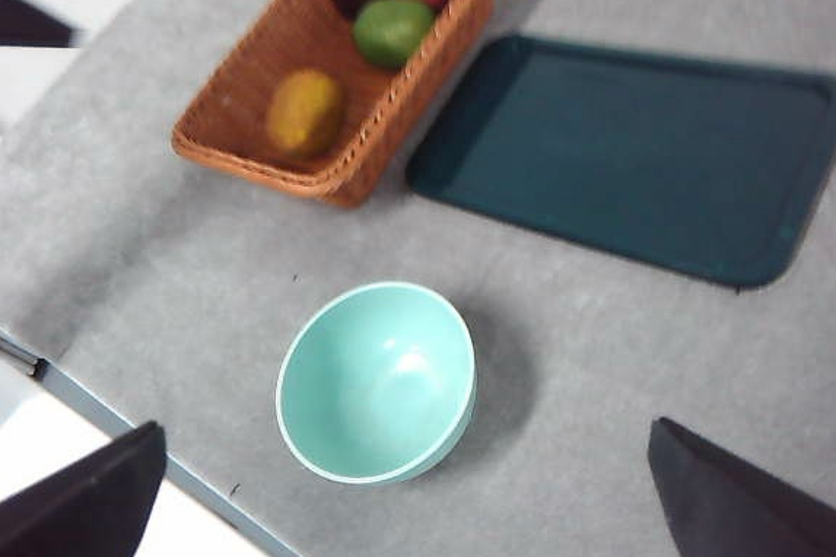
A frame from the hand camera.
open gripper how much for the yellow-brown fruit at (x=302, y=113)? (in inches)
~2.3 inches.
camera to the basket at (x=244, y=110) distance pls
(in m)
~0.576 metres.
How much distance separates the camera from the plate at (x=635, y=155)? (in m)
~0.444 metres.
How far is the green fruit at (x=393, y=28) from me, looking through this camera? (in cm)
~51.5 centimetres.
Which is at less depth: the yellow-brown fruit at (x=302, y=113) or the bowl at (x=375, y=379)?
The bowl.
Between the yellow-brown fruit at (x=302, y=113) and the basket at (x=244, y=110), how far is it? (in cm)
~9.2 centimetres.
